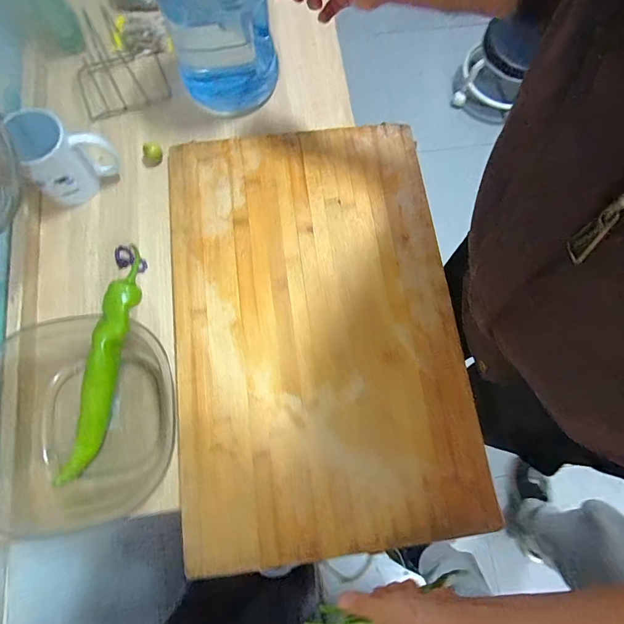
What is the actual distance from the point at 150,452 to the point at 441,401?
1.198ft

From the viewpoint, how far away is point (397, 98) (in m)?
1.376

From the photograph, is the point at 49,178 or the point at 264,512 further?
the point at 49,178

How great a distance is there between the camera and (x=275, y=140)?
1.753 feet

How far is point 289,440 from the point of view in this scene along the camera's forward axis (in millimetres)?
436

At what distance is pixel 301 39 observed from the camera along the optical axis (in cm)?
60.0

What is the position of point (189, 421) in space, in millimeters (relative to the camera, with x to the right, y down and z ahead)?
(-148, 132, 439)

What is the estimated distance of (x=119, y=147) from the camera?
0.540m

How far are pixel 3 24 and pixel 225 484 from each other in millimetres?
706

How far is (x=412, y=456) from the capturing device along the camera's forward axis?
441mm

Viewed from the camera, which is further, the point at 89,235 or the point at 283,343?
the point at 89,235

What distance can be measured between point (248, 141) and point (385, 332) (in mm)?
340

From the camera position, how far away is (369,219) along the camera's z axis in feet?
1.685

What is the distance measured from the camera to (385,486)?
432 mm

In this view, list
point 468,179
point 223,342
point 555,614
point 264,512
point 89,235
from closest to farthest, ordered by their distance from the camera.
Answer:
point 555,614, point 264,512, point 223,342, point 89,235, point 468,179

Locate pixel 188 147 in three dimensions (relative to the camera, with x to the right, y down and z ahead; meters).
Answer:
(-0.178, -0.239, 0.527)

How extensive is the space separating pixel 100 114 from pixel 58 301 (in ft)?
0.972

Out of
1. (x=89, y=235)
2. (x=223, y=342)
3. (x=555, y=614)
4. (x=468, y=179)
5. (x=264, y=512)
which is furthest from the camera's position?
(x=468, y=179)

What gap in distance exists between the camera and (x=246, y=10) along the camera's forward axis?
0.448 m

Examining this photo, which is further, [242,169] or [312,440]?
[242,169]

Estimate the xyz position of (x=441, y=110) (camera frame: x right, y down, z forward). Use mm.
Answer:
(517, -804, 1446)

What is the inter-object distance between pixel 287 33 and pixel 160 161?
29.9 centimetres

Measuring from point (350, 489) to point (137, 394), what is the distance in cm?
28.9
